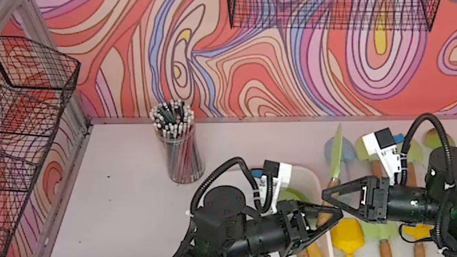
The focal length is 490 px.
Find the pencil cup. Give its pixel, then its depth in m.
(173, 119), 0.972 m
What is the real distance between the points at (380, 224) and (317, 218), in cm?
10.3
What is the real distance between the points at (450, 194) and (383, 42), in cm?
55.2
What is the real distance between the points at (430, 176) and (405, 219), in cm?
8.2
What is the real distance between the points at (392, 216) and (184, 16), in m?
0.64
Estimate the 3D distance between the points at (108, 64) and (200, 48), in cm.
22.3
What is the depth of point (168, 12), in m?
1.04
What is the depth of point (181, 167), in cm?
106.3
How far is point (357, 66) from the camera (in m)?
1.16
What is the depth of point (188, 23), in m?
1.06
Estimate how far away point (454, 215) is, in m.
0.68
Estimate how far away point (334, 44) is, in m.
1.11
